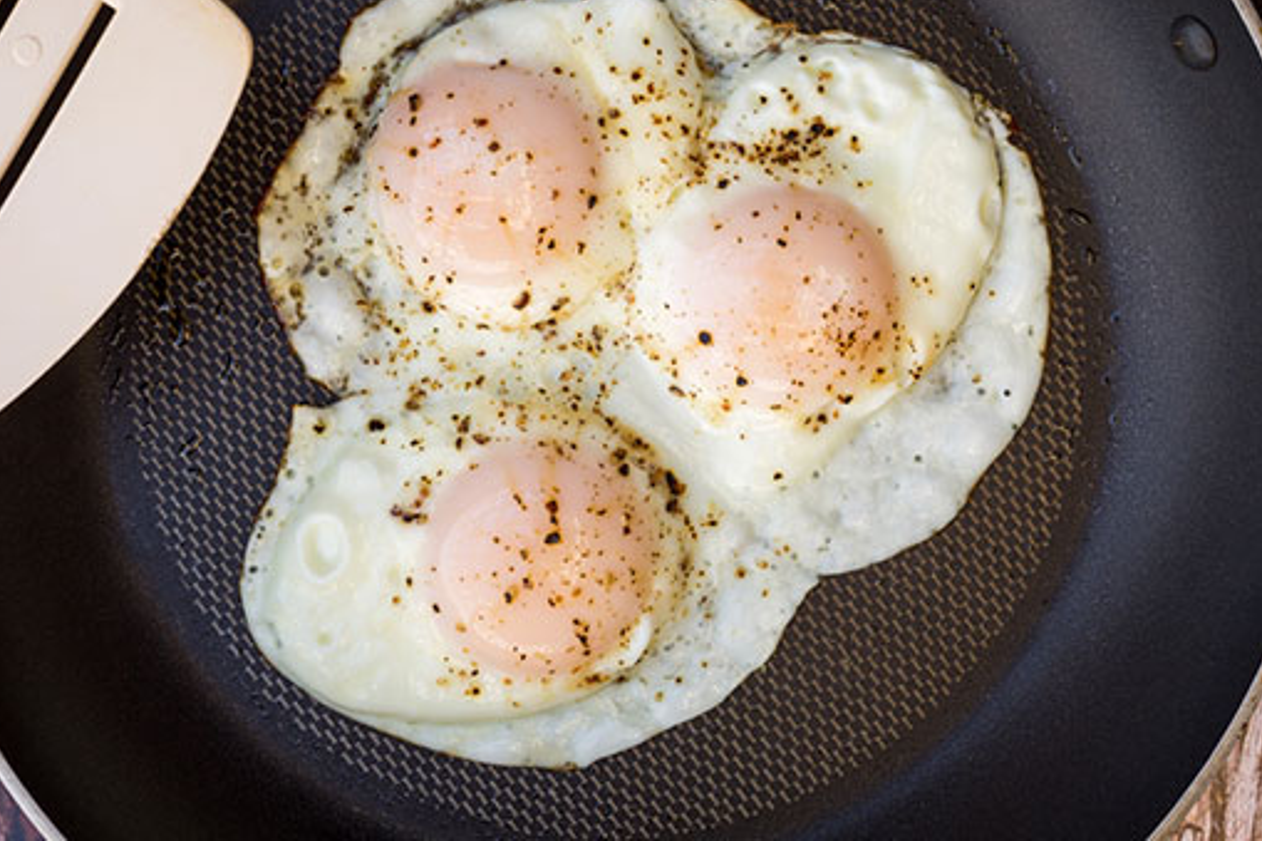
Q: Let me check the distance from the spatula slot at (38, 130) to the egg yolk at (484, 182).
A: ~76 mm
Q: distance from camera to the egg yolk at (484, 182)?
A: ~274 mm
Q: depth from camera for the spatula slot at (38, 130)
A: ~279 mm
